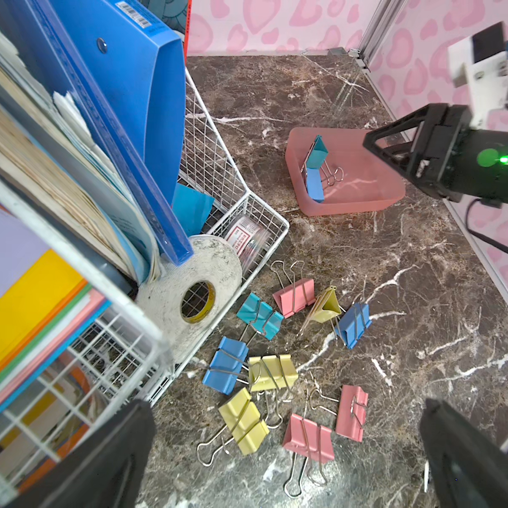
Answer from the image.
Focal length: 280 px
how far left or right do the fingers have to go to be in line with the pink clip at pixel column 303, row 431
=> Right: 1.8 cm
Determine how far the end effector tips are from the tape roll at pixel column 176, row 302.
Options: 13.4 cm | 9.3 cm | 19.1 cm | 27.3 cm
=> 19.1 cm
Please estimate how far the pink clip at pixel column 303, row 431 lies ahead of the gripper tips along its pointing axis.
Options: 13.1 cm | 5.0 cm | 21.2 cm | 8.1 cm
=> 13.1 cm
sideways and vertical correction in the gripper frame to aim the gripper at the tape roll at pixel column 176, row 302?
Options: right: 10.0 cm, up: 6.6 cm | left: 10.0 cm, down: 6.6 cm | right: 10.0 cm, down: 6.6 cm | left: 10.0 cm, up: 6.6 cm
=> left: 10.0 cm, down: 6.6 cm
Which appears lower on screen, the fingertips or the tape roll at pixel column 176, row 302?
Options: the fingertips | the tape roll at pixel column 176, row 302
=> the fingertips
